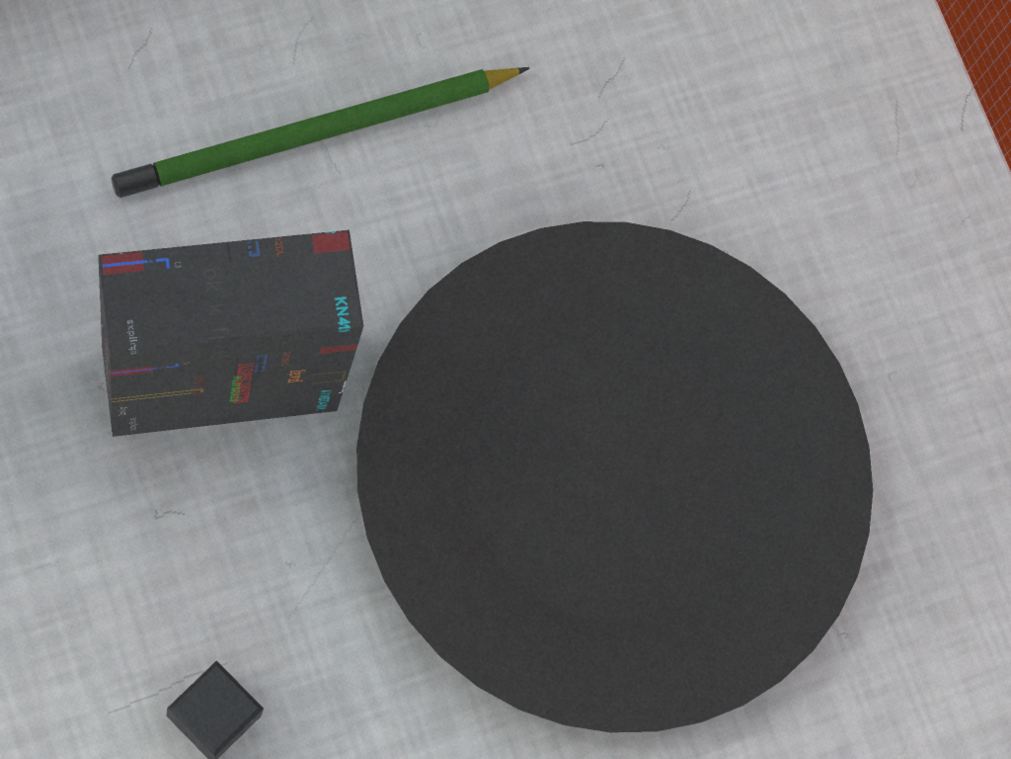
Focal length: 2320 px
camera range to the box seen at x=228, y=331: 66.0 centimeters
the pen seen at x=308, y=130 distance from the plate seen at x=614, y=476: 15.4 centimeters
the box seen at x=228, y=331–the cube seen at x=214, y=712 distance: 12.2 centimeters
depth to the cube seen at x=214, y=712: 70.1 centimeters
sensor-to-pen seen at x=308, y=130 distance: 77.2 centimeters
